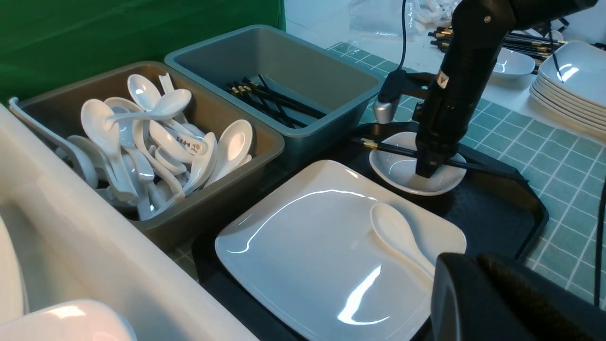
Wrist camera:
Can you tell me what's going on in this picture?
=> A dark robotic gripper reaches over a black tray set with white tableware, beside bins of white spoons and black chopsticks on a tiled surface.
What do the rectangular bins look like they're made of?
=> They seem to be made of plastic.
The plate near <307, 256> — depth? Answer in a sentence.
=> Along the camera's viewing axis, the plate near <307, 256> is 20 inches out.
depth from camera for the spot at <71, 270>
Answer in a sentence.
=> In this image, the depth of the spot at <71, 270> is roughly 19 inches.
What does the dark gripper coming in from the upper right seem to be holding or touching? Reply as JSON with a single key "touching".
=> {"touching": "white bowl"}
The plate near <307, 256> to the spot at <132, 142>, how far? Answer in a sentence.
=> From the plate near <307, 256> to the spot at <132, 142> it is 10 inches.
In this picture, how far from the camera is the spot at <99, 69>? Answer in a sentence.
=> The z-distance from the camera to the spot at <99, 69> is 25 inches.
